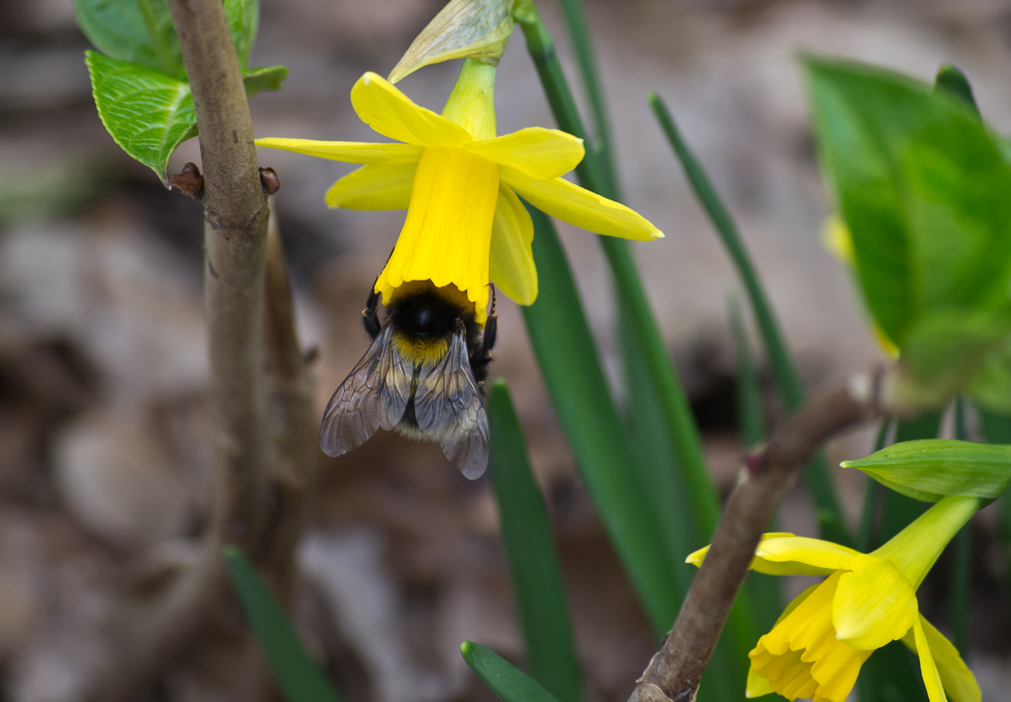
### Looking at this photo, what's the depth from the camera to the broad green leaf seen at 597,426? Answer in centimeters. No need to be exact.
15 cm

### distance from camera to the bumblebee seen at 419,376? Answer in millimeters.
132 mm

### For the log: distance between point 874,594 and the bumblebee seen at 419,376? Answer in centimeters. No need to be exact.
6 cm

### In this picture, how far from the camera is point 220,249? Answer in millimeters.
123 mm

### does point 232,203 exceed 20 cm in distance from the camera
No

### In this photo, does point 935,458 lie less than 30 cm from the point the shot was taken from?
Yes

